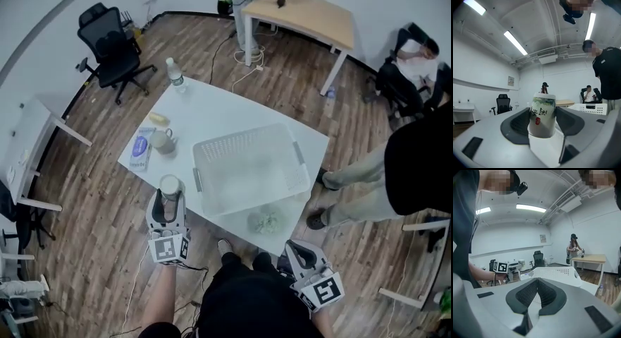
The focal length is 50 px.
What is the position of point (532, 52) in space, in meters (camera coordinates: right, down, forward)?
(-0.280, -1.827, 2.585)

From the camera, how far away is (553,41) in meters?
1.834

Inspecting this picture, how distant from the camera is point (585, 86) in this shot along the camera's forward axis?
1.810 meters

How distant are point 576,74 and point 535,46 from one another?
259.6 cm

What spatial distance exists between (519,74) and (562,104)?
131.17 inches

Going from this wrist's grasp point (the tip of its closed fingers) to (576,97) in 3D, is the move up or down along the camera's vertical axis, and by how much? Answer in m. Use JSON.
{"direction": "down", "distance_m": 0.605}

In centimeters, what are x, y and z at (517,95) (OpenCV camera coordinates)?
(-129.2, 75.7, 321.0)

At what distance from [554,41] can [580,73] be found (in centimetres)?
209.4

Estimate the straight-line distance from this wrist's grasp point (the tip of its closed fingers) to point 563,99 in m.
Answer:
2.560

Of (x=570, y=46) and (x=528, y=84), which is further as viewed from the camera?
(x=528, y=84)

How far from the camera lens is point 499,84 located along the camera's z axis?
2.146 metres

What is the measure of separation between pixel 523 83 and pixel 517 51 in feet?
6.424

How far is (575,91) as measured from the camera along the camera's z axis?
2.023 meters

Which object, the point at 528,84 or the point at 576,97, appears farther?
the point at 528,84

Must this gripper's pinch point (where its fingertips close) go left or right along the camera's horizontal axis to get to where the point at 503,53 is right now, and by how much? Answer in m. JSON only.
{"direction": "left", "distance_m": 1.635}

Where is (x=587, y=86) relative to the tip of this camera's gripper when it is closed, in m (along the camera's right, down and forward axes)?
(2.058, 0.052, 1.347)

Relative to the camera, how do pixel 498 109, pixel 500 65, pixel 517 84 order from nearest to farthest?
1. pixel 498 109
2. pixel 500 65
3. pixel 517 84

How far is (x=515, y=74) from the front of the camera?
3.182 meters

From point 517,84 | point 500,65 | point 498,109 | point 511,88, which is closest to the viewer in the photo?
point 498,109

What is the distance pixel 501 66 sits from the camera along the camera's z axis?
2313mm

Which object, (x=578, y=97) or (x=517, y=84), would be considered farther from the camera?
(x=517, y=84)

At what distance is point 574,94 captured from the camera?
2.010m

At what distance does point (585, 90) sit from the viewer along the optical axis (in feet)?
5.472

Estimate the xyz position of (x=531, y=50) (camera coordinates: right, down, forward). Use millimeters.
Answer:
(-306, -1861, 2415)

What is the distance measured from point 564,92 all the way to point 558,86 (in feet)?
1.322

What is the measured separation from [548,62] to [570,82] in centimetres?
163.4

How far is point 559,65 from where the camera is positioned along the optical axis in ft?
8.458
